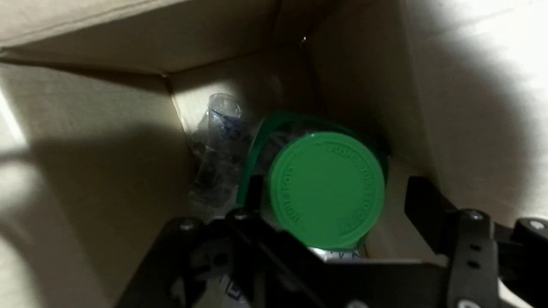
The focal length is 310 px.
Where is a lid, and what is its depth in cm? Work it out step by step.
Location: (326, 172)
Edge pixels: (326, 132), (326, 248)
Size in the image = 248 − 132 = 116 px
Actual size ≈ 5.6 cm
Distance from the camera = focal length × actual size / size in the image = 310 × 5.6 / 116 = 15.0 cm
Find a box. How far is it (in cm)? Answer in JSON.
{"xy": [421, 71], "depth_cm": 13.5}
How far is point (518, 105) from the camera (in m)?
0.126
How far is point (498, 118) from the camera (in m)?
0.129
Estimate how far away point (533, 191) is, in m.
0.133
